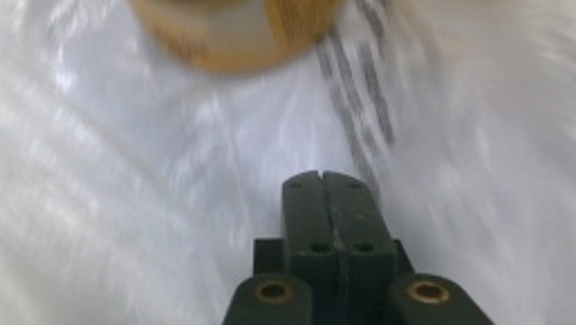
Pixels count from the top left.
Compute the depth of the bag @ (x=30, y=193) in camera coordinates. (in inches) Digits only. 5.4
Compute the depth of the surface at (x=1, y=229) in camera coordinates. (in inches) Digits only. 5.3
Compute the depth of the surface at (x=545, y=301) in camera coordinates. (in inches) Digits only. 4.9
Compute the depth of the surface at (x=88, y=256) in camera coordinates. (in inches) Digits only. 4.6
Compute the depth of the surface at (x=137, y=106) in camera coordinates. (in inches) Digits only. 5.2
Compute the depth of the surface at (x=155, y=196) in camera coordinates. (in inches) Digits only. 4.9
